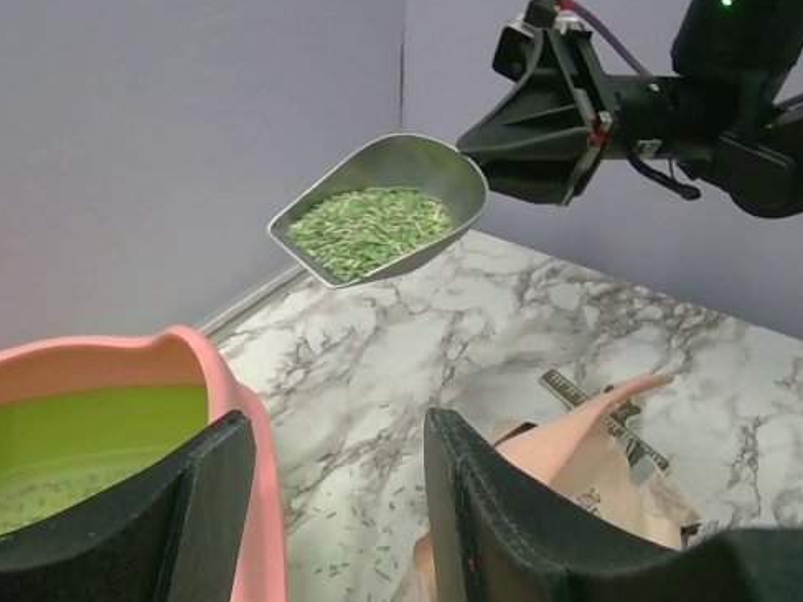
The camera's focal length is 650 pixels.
Going straight from the scoop at pixel (419, 162) to the greenish clean litter at pixel (353, 235) covers 0.077m.
The scoop has a width of 0.077m.
